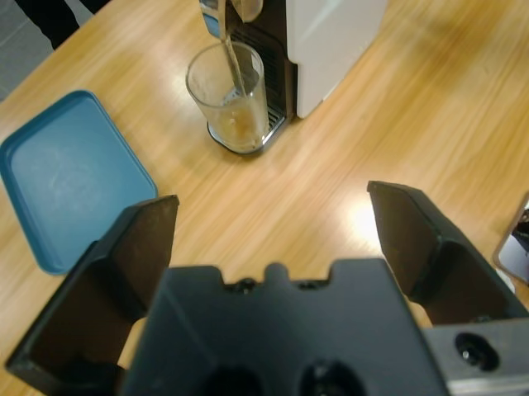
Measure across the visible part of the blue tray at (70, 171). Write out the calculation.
Actual size ≈ 17.3 cm
Edges: (18, 216), (126, 143)
Size in the image = √((126 - 18)² + (216 - 143)²) = 130 px
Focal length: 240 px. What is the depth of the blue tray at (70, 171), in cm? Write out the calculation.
Distance from the camera = focal length × actual size / size in the image = 240 × 17.3 / 130 = 31.9 cm
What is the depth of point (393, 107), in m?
0.324
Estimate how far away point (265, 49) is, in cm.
22.5
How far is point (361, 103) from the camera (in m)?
0.330
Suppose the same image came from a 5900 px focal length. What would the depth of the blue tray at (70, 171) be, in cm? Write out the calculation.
Distance from the camera = focal length × actual size / size in the image = 5900 × 17.3 / 130 = 785.2 cm
